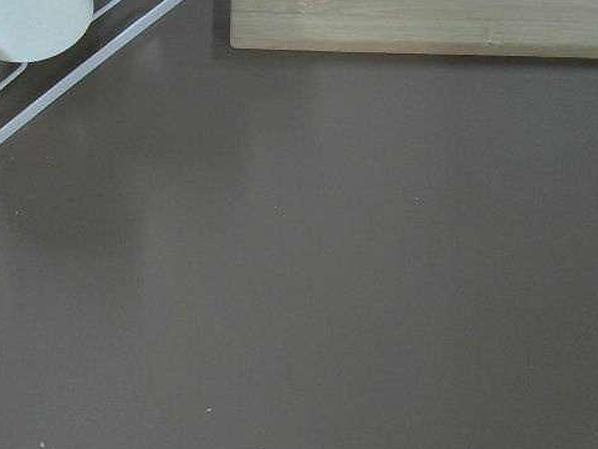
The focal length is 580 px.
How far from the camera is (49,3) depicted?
0.959ft

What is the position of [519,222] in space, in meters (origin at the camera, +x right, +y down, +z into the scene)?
(0.153, -0.002, 0.412)

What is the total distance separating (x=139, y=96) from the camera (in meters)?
0.399

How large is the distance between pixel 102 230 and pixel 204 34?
15.7cm

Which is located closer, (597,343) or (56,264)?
(56,264)

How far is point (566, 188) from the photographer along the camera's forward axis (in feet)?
1.372

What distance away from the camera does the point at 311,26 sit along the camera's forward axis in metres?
0.400

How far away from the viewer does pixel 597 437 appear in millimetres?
399

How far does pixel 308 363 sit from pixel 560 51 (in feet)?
0.926

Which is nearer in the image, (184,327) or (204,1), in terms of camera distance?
(184,327)

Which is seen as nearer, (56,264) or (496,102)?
(56,264)

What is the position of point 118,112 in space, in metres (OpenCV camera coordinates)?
(-0.126, -0.078, 0.397)

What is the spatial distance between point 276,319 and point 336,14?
0.704 ft

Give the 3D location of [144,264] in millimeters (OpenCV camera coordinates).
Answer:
(-104, 27, 386)

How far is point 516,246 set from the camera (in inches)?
16.14

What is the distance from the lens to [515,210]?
413 mm

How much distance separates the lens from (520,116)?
16.61 inches

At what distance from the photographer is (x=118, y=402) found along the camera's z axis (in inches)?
14.73

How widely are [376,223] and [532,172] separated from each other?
0.387 feet

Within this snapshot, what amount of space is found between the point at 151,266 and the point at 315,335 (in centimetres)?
11.9

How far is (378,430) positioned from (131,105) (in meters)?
0.277
